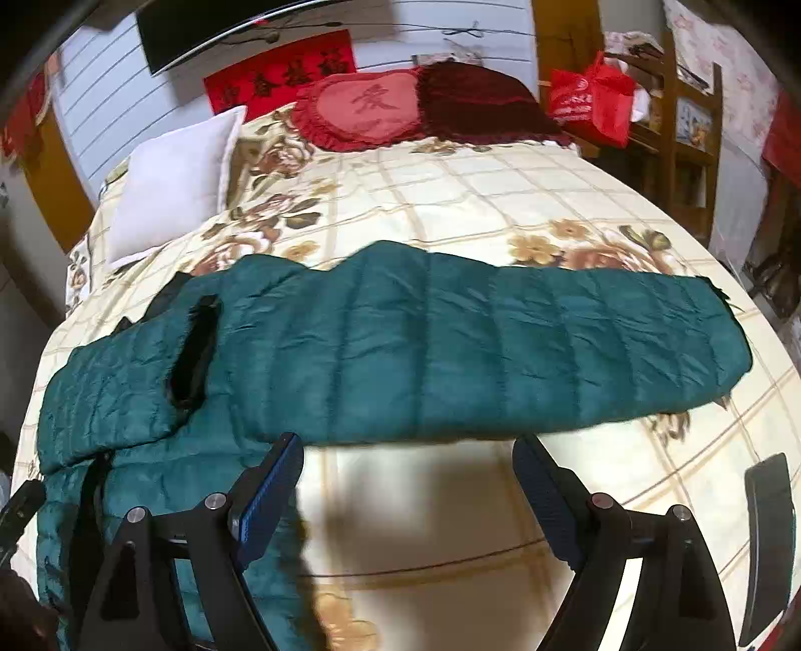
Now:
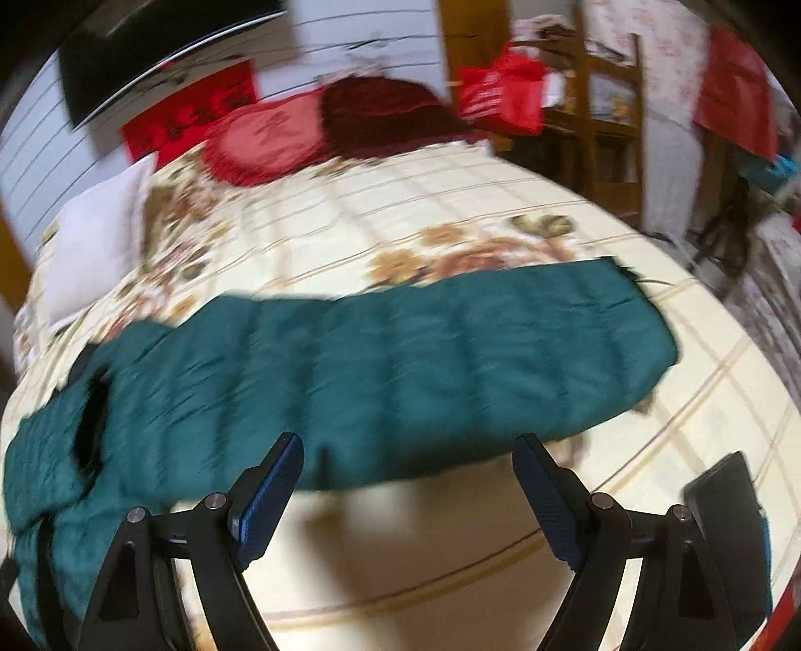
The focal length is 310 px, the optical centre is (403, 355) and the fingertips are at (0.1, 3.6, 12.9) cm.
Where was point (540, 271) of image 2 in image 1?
[656, 277]
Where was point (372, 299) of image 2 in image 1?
[533, 273]
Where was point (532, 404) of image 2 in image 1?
[661, 381]
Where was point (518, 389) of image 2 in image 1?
[652, 367]
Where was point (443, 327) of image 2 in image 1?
[593, 309]
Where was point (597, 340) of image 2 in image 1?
[699, 341]
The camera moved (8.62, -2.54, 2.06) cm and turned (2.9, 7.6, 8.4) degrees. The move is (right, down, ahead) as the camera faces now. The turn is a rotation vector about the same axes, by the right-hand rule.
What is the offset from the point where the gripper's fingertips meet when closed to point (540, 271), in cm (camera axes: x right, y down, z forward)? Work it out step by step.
Match in image 1: (656, 277)
Lens distortion: too large to triangulate
Depth ~ 22.0 cm
Right of the camera ~ 10.8 cm
Down from the camera ~ -6.6 cm
Offset = (right, down, depth) - fingertips = (10.8, -6.6, 22.0) - (0.1, 3.6, 12.9) = (10.7, -10.2, 9.1) cm
Would closing now pinch that exact spot? no
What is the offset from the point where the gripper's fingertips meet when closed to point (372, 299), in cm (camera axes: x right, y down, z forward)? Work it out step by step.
Match in image 1: (533, 273)
Lens distortion: too large to triangulate
Depth ~ 23.6 cm
Right of the camera = (x - centre x) * depth / focal length = (372 - 403) * 23.6 / 310 = -2.4 cm
Down from the camera = (y - centre y) * depth / focal length = (299 - 355) * 23.6 / 310 = -4.3 cm
Offset = (right, down, depth) - fingertips = (-2.4, -4.3, 23.6) - (0.1, 3.6, 12.9) = (-2.5, -7.9, 10.7) cm
Would closing now pinch that exact spot? no
